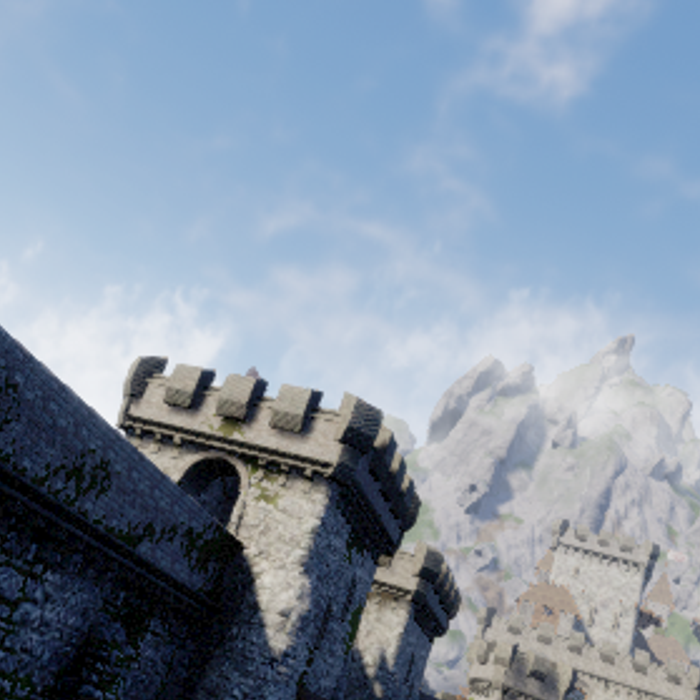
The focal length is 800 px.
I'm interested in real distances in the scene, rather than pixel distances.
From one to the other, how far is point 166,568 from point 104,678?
4.10 m

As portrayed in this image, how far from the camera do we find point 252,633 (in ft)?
92.1

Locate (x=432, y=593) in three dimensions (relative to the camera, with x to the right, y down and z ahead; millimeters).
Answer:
(4781, 15193, 49927)

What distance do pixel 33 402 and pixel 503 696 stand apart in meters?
58.3

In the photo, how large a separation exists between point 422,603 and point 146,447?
21954mm

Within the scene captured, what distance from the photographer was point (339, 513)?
31963mm

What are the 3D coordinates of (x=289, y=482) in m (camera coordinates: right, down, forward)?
(-2.52, 5.34, 31.25)

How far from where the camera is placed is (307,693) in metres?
30.9

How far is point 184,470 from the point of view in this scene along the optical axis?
32402mm

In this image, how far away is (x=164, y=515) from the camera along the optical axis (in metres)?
24.2

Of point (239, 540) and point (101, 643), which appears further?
point (239, 540)

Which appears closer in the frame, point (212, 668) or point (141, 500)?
point (141, 500)

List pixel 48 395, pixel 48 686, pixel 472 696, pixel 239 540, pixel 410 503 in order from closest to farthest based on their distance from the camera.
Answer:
pixel 48 395 → pixel 48 686 → pixel 239 540 → pixel 410 503 → pixel 472 696

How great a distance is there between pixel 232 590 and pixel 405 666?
897 inches

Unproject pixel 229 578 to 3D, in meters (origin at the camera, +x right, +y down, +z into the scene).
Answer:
(-4.63, 8.67, 29.37)

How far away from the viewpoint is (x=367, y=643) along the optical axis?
4696 cm

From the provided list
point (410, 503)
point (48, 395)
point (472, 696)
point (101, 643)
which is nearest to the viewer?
point (48, 395)

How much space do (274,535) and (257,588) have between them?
2.14 m

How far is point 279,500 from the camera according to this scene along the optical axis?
30978 millimetres

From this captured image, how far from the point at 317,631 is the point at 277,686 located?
4608 millimetres

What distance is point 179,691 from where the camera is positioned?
27996 mm

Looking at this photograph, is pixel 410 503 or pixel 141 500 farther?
pixel 410 503

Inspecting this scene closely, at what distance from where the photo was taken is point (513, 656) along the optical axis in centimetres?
6663
